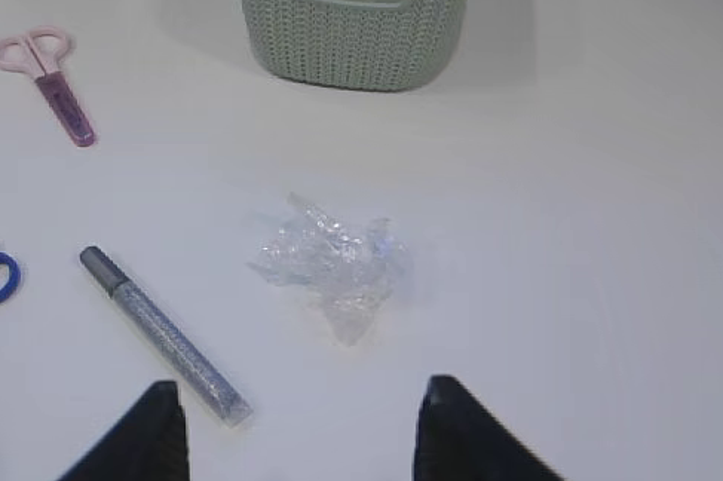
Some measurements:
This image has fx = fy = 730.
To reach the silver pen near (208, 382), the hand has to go left.
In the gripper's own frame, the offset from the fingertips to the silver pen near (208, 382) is 4.0 cm left, 13.3 cm down and 19.6 cm forward.
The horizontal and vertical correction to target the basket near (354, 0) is 4.3 cm right and 2.4 cm up.
